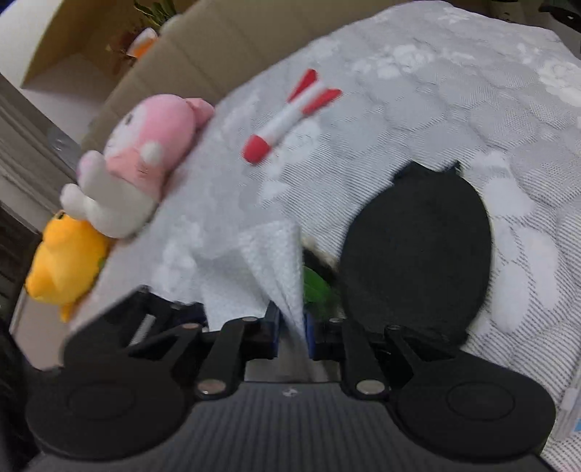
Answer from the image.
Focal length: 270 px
estimated depth of the yellow plush at (62, 265) - 0.523m.
estimated depth of the white wipe at (269, 269) - 0.130m.
estimated depth of the grey quilted mattress at (418, 102) - 0.257m.
estimated depth of the pink plush at (145, 145) - 0.471m.
estimated depth of pixel (474, 179) - 0.176m.
